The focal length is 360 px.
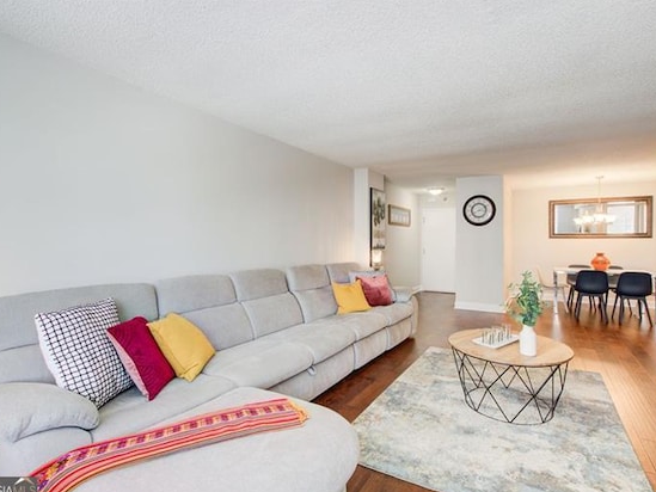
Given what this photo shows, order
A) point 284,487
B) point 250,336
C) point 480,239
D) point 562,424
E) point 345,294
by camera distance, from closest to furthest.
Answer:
point 284,487
point 562,424
point 250,336
point 345,294
point 480,239

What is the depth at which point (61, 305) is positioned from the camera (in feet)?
6.41

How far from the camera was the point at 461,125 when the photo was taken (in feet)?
10.7

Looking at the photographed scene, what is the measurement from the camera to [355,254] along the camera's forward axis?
540 cm

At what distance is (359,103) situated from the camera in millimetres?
2786

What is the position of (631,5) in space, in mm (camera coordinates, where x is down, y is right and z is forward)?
(-1100, 1389, 1564)

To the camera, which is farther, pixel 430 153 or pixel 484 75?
pixel 430 153

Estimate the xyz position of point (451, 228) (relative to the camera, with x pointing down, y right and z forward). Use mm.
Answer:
(-385, 2771, 7856)

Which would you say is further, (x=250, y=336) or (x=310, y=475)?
(x=250, y=336)

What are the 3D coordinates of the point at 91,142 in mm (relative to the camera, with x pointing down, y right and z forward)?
(-654, -1492, 2337)

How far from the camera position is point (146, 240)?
2634 mm

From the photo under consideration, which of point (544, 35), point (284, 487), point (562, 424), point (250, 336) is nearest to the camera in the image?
point (284, 487)

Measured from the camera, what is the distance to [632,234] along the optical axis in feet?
20.3

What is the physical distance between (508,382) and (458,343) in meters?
0.76

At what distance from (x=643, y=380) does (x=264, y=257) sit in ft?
11.8

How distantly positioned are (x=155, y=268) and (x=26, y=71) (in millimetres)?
1357

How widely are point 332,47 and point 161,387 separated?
206 cm

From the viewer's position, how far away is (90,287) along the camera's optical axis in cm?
212

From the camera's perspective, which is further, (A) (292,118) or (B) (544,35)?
(A) (292,118)

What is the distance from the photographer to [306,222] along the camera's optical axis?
4320mm

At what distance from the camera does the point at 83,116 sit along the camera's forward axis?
230 centimetres

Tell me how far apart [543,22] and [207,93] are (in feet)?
7.11

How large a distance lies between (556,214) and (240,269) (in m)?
6.38
